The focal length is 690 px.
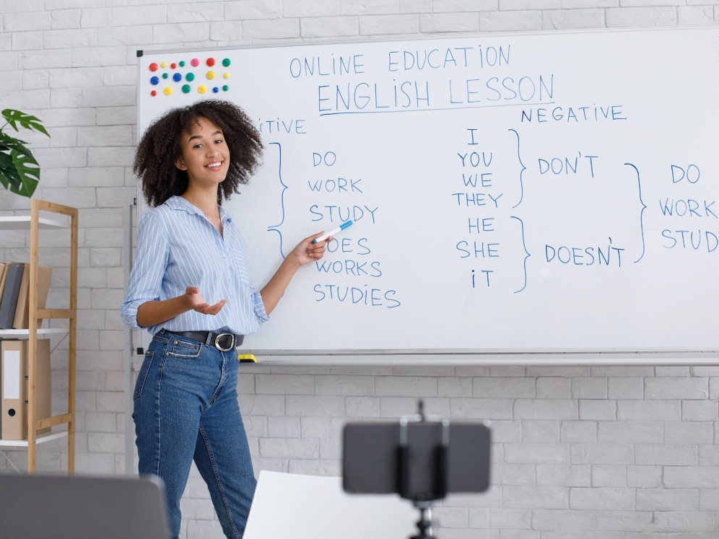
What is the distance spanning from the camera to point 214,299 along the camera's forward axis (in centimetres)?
174

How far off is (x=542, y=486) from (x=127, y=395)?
1396 mm

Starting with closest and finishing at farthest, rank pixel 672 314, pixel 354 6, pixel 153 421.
pixel 153 421 → pixel 672 314 → pixel 354 6

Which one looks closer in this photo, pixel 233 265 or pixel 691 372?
pixel 233 265

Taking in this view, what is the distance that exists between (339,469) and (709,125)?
1.60 m

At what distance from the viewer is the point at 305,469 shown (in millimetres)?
2364

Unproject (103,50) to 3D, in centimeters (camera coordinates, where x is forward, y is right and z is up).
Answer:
(246, -91, 78)

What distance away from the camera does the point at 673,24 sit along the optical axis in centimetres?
227

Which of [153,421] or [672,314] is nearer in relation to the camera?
[153,421]

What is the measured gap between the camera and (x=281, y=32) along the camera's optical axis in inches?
93.9

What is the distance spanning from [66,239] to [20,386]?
0.57 meters

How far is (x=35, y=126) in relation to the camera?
7.33 feet

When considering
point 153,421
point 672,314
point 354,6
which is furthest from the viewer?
point 354,6

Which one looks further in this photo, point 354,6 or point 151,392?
point 354,6

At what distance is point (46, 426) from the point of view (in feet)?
7.25

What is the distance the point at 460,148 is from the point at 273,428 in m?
1.13

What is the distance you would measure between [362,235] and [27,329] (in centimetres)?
110

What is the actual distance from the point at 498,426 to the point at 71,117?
6.05 ft

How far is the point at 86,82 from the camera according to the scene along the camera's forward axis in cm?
247

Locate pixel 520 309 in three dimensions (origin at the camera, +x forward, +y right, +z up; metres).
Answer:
(2.03, 0.47, -0.12)

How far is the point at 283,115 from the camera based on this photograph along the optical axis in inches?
83.7

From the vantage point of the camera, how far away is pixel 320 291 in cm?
209

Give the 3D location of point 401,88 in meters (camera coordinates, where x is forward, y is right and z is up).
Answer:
(2.09, 0.13, 0.55)
